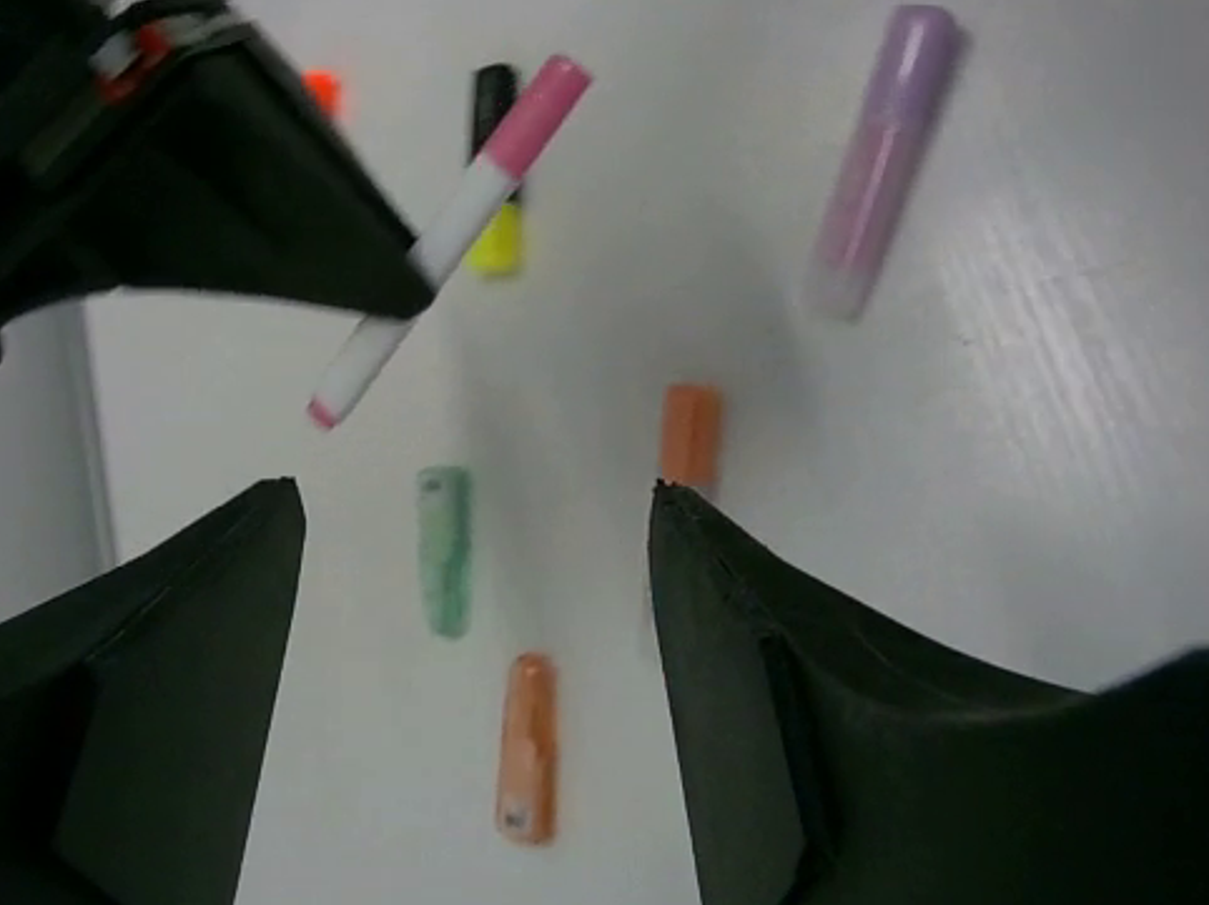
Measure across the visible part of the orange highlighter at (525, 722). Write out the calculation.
Actual span ≈ 8.4 cm
Endpoints: (525, 655), (525, 843)
Span in the image = 843 - 655 = 188 px
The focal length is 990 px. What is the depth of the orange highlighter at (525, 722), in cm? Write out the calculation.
Depth = focal length · actual span / span in the image = 990 · 8.4 / 188 = 44.2 cm
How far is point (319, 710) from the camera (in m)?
0.554
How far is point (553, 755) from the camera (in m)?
0.452
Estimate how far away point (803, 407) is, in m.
0.392
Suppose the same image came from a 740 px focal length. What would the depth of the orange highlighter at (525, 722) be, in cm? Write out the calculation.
Depth = focal length · actual span / span in the image = 740 · 8.4 / 188 = 33.1 cm
